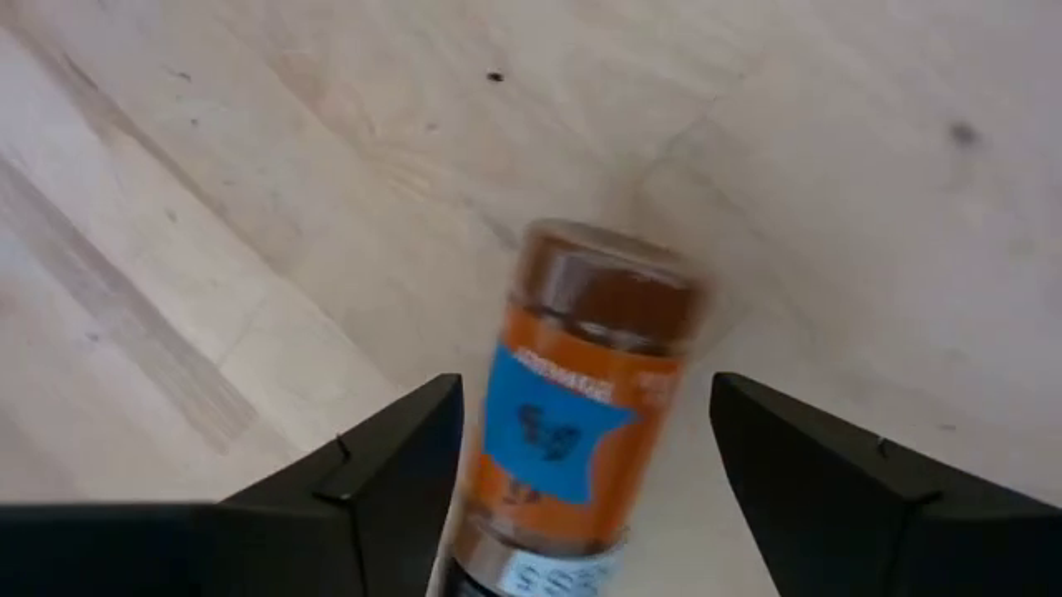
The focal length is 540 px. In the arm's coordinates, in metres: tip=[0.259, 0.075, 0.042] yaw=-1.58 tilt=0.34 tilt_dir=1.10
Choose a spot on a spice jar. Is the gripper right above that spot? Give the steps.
Spice jar: at (578, 413)
Spot straight below the gripper: (586, 391)
Error right in the image ≈ -0.001 m
Error up in the image ≈ -0.003 m
Image right, in the arm's axes = (cos(yaw), sin(yaw)) = (cos(-1.58), sin(-1.58)) = (-0.009, -1.000)
Image up, in the arm's axes = (-sin(yaw), cos(yaw)) = (1.000, -0.009)
Move = error right × image right + error up × image up = -0.001 × (-0.009, -1.000) + (-0.003) × (1.000, -0.009) = (-0.003, 0.001) m
New position = tip + move = (0.259, 0.075) + (-0.003, 0.001) = (0.256, 0.076) m
Length of the move = √((-0.003)² + 0.001²) = 0.003 m
Lined up (within 0.02 m)? 0.003 < 0.02, so yes
